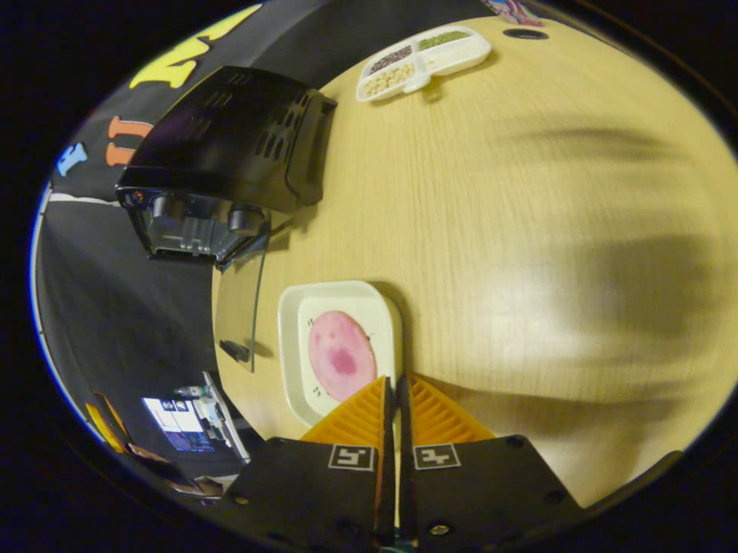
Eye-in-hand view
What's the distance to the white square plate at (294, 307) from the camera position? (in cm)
About 23.5 cm from the camera.
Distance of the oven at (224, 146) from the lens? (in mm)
The oven at (224, 146) sits about 166 mm away.
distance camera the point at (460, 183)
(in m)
Maybe 0.136 m.
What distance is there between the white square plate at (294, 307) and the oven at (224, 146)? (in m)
Roughly 0.191 m.
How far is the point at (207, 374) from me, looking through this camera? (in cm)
The depth is 112.9 cm.
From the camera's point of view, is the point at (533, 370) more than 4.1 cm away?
Yep.
